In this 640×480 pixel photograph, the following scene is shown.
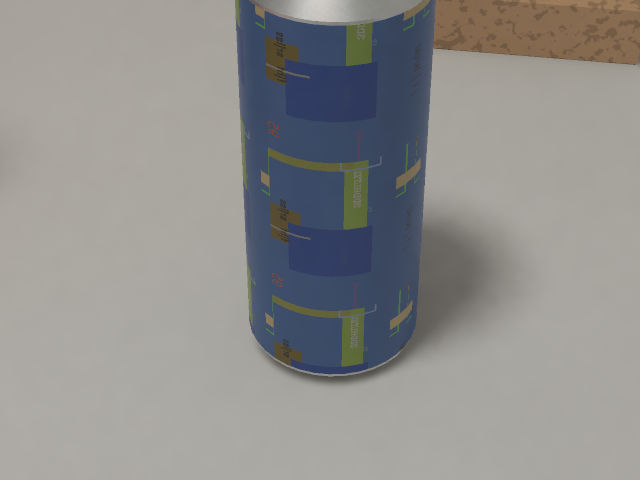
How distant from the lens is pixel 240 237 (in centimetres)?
49.2

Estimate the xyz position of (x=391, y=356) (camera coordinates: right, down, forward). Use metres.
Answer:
(0.022, 0.036, 0.441)

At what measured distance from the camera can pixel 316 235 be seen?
1.313 ft

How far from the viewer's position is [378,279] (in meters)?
0.415

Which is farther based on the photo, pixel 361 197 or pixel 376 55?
pixel 361 197

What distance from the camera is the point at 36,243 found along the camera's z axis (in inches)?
19.26

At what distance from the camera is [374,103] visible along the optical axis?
1.223 ft

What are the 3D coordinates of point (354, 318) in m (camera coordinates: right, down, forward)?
(0.010, 0.023, 0.422)

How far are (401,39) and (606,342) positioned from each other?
0.461ft

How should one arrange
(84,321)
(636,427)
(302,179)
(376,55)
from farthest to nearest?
(84,321), (636,427), (302,179), (376,55)

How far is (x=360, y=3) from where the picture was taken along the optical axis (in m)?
0.355

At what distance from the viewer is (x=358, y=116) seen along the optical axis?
374 mm

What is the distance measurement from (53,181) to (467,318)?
15.9 centimetres

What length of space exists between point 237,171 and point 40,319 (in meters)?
0.097

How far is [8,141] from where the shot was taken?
53.3 centimetres

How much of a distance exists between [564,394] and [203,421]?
110 mm

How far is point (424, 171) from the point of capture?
0.410 metres

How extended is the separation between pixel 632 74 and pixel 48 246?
0.238 m

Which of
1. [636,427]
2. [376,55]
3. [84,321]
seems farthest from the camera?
[84,321]

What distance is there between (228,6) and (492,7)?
11.4 centimetres

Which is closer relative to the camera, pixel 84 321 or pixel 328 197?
pixel 328 197

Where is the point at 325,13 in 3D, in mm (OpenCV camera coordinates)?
(1, -56, 354)
